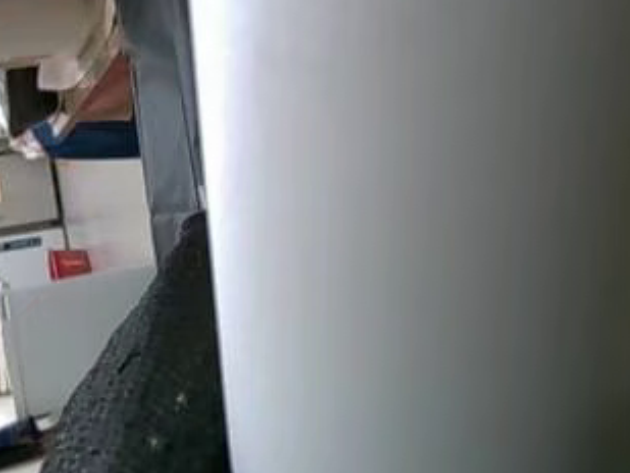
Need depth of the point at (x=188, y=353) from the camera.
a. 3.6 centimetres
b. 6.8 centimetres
b

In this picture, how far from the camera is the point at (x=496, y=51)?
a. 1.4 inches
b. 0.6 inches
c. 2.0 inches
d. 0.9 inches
c

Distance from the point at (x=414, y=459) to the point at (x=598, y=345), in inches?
0.6 inches

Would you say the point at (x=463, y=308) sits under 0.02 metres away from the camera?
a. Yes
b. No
b

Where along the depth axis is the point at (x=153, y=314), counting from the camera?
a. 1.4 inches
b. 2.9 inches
b

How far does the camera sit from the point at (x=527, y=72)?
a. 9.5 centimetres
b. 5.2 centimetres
b

